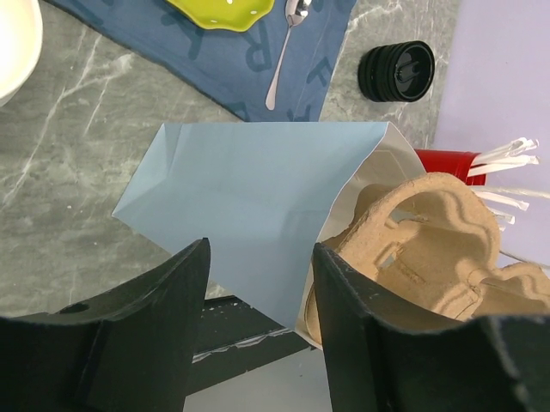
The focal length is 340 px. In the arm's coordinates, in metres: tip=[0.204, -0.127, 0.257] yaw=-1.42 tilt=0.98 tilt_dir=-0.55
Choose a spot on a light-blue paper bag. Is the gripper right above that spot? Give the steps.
Light-blue paper bag: at (264, 189)
Going straight down, the gripper lands at: (95, 190)
Error right in the image ≈ 0.029 m
Error up in the image ≈ 0.021 m
Image right, in the arm's axes = (cos(yaw), sin(yaw)) = (cos(-1.42), sin(-1.42)) = (0.150, -0.989)
Image up, in the arm's axes = (-sin(yaw), cos(yaw)) = (0.989, 0.150)
Move = error right * image right + error up * image up = 0.029 * (0.150, -0.989) + 0.021 * (0.989, 0.150) = (0.025, -0.026) m
Goal = tip + move = (0.204, -0.127) + (0.025, -0.026) = (0.229, -0.153) m
Distance to move = sqrt(0.025^2 + (-0.026)^2) = 0.036 m
Lined up (within 0.02 m)? 0.036 >= 0.02, so no
